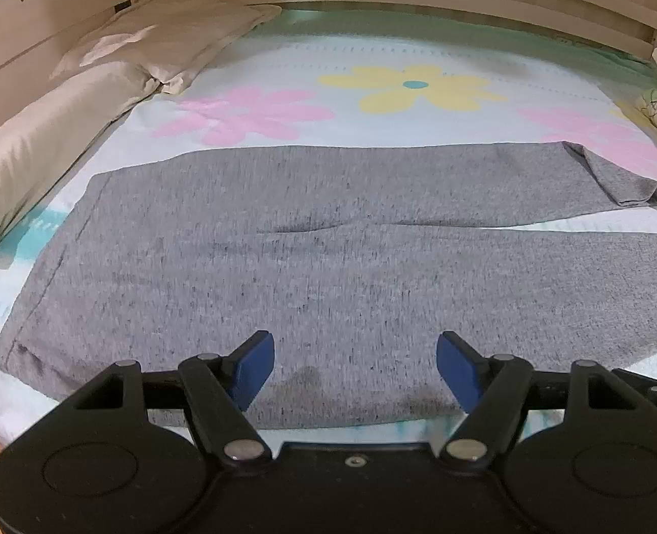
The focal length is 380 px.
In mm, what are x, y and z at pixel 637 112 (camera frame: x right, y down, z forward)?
(764, -383, 654)

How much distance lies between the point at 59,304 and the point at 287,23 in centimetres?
112.8

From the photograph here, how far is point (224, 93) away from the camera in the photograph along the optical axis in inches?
27.29

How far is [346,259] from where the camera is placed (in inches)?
13.46

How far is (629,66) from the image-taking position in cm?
91.9

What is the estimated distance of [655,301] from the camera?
0.30 meters

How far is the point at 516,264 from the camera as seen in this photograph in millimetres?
343

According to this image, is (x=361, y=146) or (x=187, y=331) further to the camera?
(x=361, y=146)

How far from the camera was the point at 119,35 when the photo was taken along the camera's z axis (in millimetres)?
801

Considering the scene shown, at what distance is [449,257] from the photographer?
1.140 ft

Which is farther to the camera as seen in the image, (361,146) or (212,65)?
(212,65)

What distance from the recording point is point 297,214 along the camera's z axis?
0.38 m

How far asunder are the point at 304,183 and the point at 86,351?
29.5cm

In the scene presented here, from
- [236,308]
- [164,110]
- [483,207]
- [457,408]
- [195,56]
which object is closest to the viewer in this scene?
[457,408]

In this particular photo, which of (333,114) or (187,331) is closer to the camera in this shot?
(187,331)

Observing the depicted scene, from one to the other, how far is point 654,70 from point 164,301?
169.0 centimetres

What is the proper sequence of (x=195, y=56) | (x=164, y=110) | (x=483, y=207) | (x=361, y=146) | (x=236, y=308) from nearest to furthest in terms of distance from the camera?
1. (x=236, y=308)
2. (x=483, y=207)
3. (x=361, y=146)
4. (x=164, y=110)
5. (x=195, y=56)

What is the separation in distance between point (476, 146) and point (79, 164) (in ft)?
2.14

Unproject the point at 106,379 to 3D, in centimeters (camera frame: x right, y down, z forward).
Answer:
(-6.0, 3.0, 8.6)

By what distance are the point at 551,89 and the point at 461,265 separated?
67.8 cm

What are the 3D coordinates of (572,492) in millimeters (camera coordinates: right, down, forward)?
(38, 37, 43)

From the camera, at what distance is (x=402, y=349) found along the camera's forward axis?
0.28m

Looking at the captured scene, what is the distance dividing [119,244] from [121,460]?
0.36m
